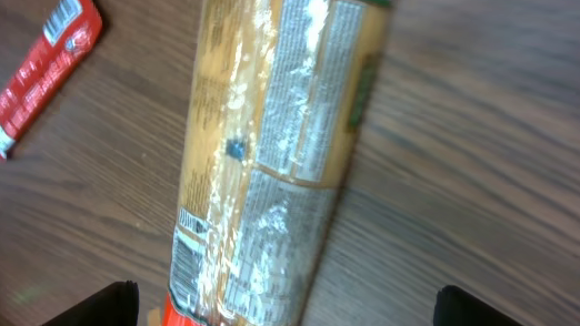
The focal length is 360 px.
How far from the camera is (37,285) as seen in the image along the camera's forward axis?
0.302 m

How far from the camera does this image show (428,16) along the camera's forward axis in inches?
6.12

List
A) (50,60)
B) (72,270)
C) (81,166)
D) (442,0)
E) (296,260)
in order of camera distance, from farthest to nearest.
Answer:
1. (72,270)
2. (81,166)
3. (50,60)
4. (296,260)
5. (442,0)

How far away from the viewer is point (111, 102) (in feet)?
0.746

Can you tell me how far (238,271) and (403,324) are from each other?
3.66 inches

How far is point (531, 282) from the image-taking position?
0.163 m

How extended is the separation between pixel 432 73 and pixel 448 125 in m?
0.024

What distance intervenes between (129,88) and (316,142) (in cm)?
13.4

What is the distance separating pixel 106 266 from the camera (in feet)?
0.868

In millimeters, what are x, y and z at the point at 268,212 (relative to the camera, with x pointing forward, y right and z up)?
(168, -10, -23)

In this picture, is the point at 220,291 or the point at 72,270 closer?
the point at 220,291

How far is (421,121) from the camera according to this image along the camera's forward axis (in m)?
0.165

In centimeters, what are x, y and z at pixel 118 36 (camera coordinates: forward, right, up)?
(21.4, -10.2, 7.6)

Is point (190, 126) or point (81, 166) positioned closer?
point (190, 126)

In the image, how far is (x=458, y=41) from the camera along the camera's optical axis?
0.154 meters

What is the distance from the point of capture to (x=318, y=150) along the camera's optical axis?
0.506ft

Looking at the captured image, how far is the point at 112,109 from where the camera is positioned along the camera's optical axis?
0.229 m

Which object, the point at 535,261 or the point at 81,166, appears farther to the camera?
the point at 81,166

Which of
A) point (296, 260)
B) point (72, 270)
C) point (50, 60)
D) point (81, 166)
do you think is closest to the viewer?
point (296, 260)

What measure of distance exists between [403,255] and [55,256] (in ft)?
0.879

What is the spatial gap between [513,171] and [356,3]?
9.8 cm

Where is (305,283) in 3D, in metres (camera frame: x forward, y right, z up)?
(0.185, 0.008, -0.062)

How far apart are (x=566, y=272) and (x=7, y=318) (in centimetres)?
43.5
